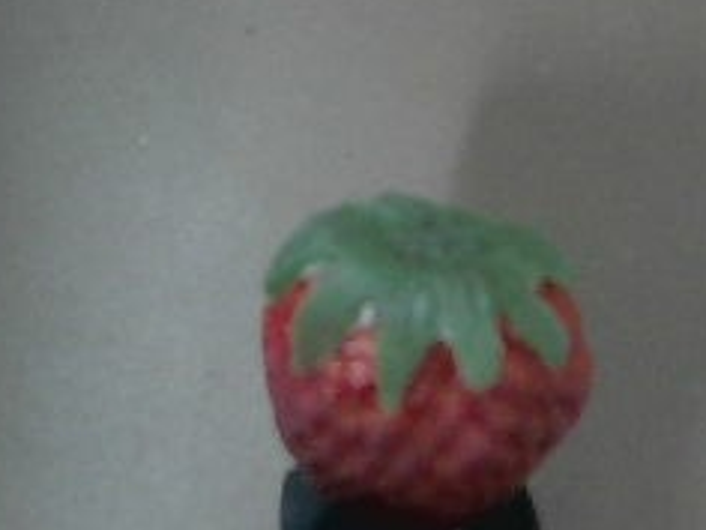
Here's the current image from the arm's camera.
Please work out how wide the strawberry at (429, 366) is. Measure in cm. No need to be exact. 3 cm.
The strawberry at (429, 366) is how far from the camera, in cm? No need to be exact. 13 cm.
